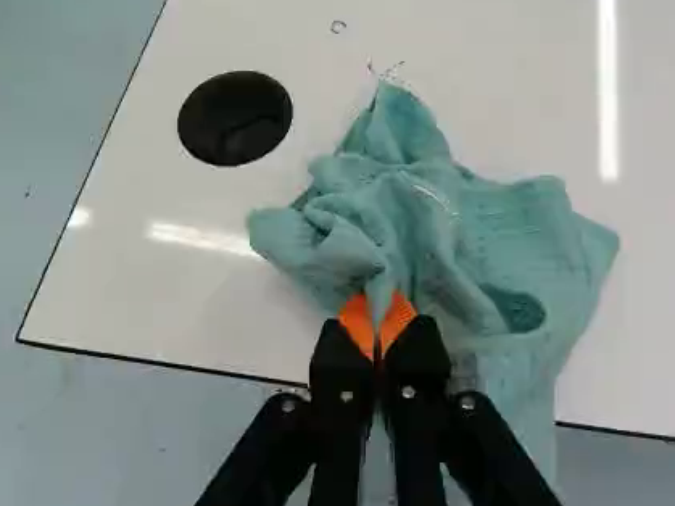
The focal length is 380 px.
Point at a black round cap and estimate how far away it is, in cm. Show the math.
Pixel: (234, 118)
Opposite edges: (178, 119), (292, 119)
Size in pixels = 292 - 178 = 114 px
Actual size: about 8.9 cm
Distance from the camera = focal length * actual size / size in pixels = 380 * 8.9 / 114 = 29.7 cm
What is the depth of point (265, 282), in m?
0.256
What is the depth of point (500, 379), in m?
0.165
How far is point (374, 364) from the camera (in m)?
0.131
